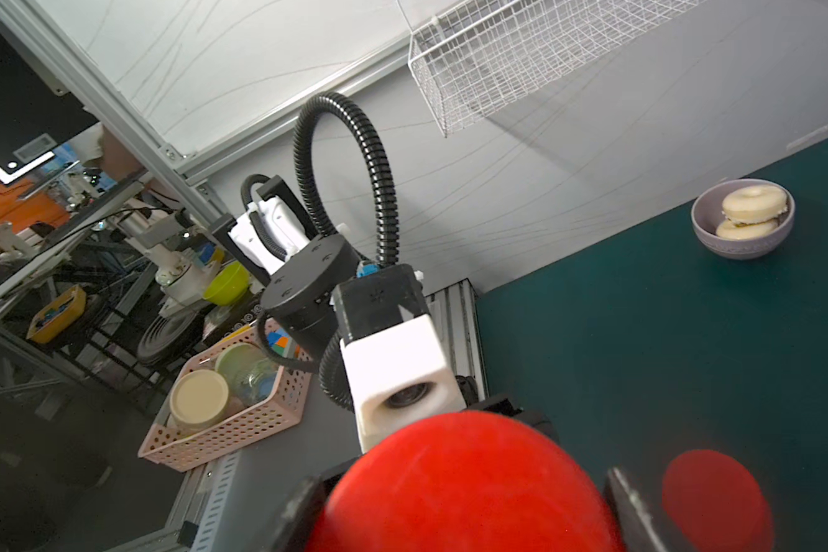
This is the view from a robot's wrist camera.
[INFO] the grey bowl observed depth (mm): 609
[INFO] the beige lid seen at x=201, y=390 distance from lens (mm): 714
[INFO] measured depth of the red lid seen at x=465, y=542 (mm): 80
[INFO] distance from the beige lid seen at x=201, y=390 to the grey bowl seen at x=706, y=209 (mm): 852
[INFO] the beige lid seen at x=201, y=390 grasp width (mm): 96
